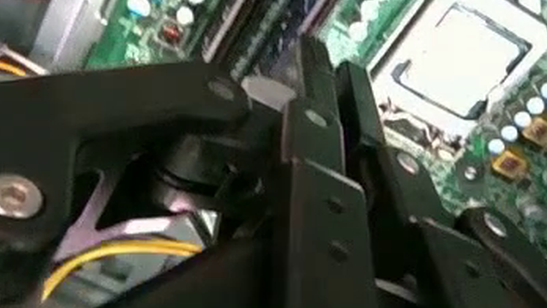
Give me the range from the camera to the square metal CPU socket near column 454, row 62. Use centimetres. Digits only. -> 22.7
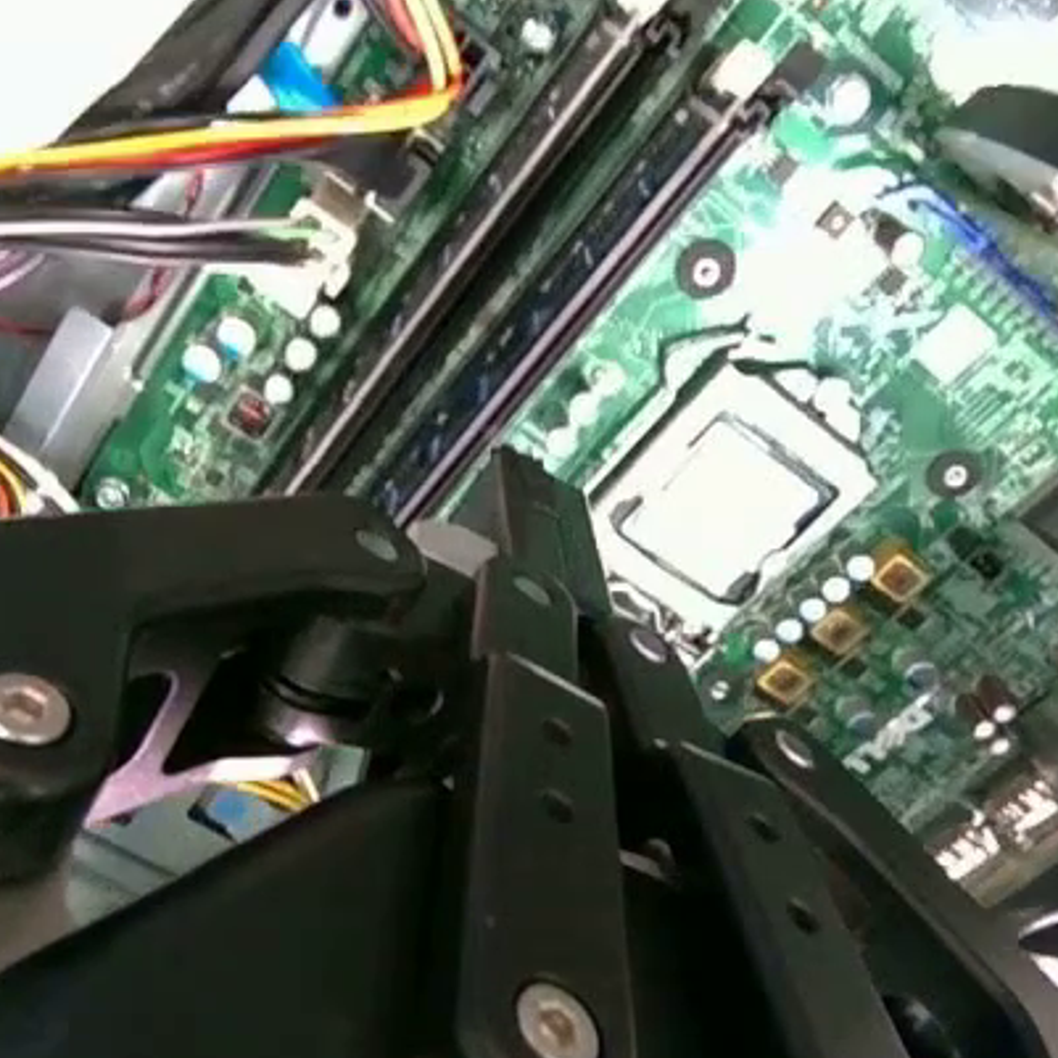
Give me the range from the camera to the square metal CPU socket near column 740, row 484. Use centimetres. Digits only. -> 22.8
